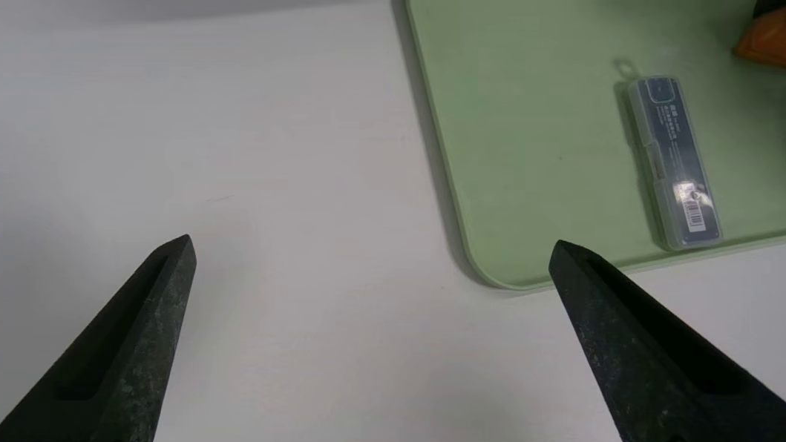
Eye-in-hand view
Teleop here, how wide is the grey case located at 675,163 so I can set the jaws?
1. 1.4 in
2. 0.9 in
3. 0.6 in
1
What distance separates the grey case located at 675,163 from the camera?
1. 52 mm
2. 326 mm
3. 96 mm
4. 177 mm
2
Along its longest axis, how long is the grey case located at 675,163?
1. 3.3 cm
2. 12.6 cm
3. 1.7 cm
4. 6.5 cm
2
